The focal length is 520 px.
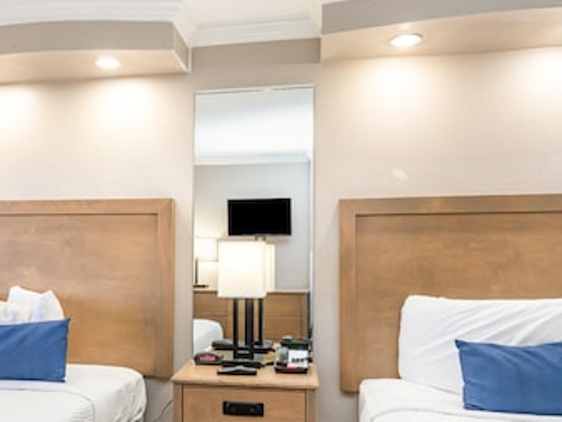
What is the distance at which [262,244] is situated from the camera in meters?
2.51

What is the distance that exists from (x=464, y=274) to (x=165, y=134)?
5.42ft

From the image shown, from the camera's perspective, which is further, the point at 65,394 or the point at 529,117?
the point at 529,117

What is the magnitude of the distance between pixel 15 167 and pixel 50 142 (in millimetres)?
254

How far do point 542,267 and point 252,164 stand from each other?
1.44 m

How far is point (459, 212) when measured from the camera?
2593 millimetres

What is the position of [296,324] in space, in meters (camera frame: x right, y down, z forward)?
(0.07, 0.58, 2.65)

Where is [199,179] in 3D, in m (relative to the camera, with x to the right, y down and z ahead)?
(-0.44, -0.16, 2.75)

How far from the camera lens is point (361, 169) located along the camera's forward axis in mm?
2696

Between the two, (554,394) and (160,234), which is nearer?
(554,394)

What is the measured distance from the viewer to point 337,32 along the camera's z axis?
2.47 m

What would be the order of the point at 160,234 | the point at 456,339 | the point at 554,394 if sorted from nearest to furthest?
1. the point at 554,394
2. the point at 456,339
3. the point at 160,234

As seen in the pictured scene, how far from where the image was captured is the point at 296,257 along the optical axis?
2.67 meters

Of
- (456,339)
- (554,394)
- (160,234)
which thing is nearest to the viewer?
(554,394)

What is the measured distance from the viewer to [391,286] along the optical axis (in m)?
2.59

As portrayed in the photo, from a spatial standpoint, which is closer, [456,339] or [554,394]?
[554,394]

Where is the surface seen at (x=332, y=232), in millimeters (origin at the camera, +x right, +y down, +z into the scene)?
(249, 116, 2683)

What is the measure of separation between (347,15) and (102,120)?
1373 millimetres

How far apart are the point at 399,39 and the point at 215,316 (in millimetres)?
1587

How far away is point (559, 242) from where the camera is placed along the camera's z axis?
8.35 ft

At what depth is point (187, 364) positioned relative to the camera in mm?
2405

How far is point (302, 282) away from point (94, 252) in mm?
1123

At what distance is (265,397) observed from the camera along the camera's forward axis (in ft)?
6.98
